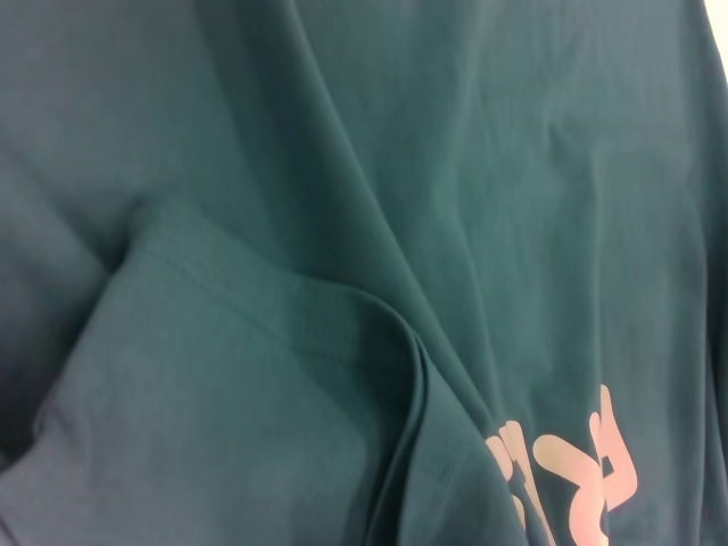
[request] Tell me if the folded sleeve hem at (x=283, y=307) is nearer to the camera than 46 centimetres. (Y/N)
[reply] Y
[request] Is it the lettering at (x=569, y=479) or the spot at pixel (x=429, y=395) that's closer to the camera?
[reply] spot at pixel (x=429, y=395)
[request] Depth reading at the spot at pixel (x=302, y=499)? I need it in centimetres. Roughly is fine. Number only.
[reply] 17
[request] Estimate how far the lettering at (x=569, y=479) lies from the folded sleeve hem at (x=283, y=307) in the physical scene. I need it in centimetres. Roughly is fine. Number only.
[reply] 13
[request] Which has the larger depth value, the spot at pixel (x=263, y=461) or the spot at pixel (x=652, y=460)?
[reply] spot at pixel (x=652, y=460)
[request] What's the depth to the spot at pixel (x=24, y=179)? I need it in centimetres. Roughly is fine. Number only.
[reply] 15
[request] Which one's further back, the spot at pixel (x=502, y=493) or the spot at pixel (x=564, y=64)?
[reply] spot at pixel (x=564, y=64)
[request] Estimate the distance that separates the spot at pixel (x=24, y=179) and the spot at pixel (x=302, y=499). I need it in centimetres. Roughly is fine. Number only.
[reply] 10
